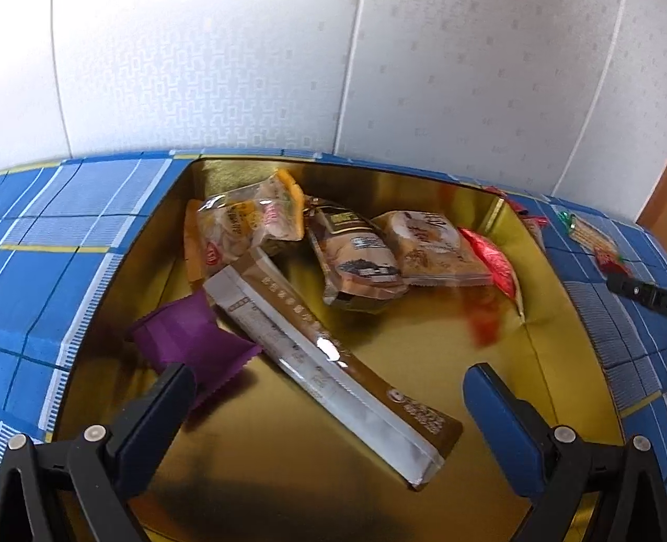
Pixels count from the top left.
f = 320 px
Input: Am I right that the point at column 512, row 213 is closer to the camera than the point at column 314, row 440, or not? (Y/N)
Output: N.
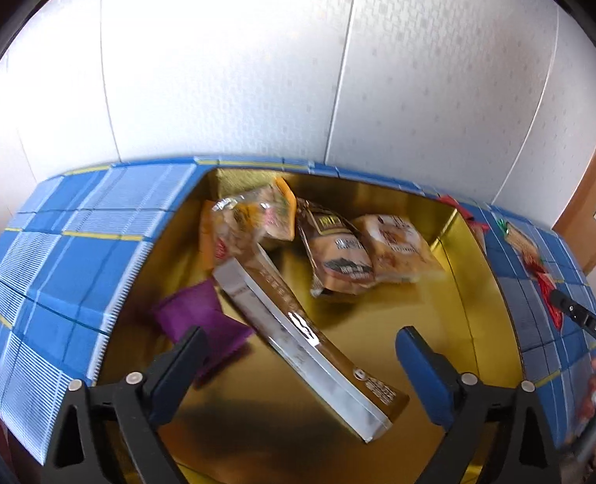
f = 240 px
Input: Am I right that the point at column 315, row 80 is closer to the camera than the point at column 344, row 338, or not? (Y/N)
Output: N.
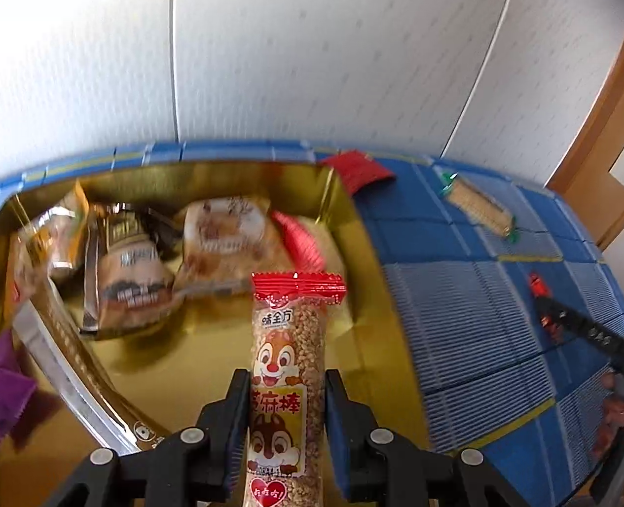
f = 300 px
Input: Am I right that the point at column 357, row 291 is closer to the camera than the point at column 72, row 88, or not? (Y/N)
Output: Y.
